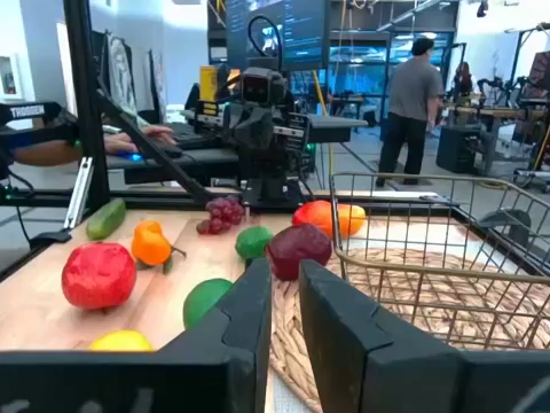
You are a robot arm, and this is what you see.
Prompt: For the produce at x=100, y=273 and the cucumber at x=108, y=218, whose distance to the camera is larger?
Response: The cucumber, I'd say.

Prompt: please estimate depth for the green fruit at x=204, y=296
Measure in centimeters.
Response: 35.0 centimeters or so.

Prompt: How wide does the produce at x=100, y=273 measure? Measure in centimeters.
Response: It measures about 7.5 centimeters.

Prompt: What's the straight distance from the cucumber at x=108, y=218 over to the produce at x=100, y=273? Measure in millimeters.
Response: Close to 269 millimeters.

